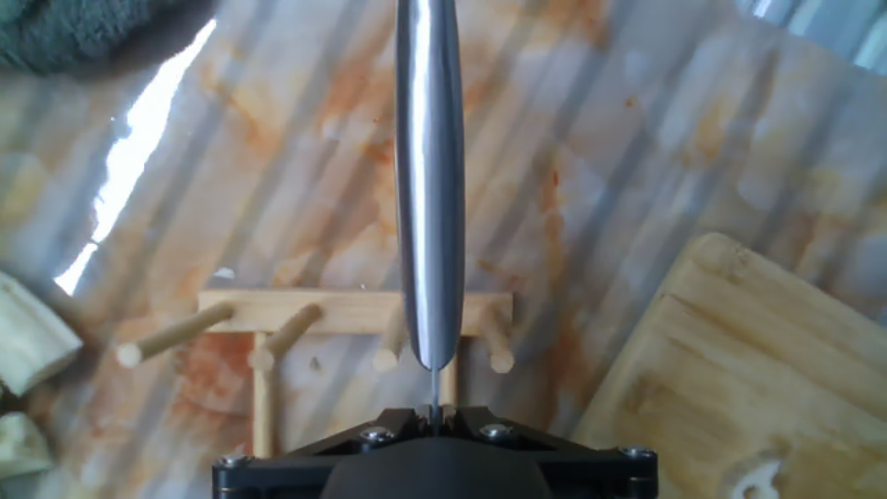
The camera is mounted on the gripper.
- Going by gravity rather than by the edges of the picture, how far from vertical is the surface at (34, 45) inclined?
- 40°
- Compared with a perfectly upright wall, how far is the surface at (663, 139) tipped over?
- 90°
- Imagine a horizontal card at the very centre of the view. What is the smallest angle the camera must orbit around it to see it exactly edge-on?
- 85°
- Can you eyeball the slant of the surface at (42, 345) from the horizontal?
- 28°
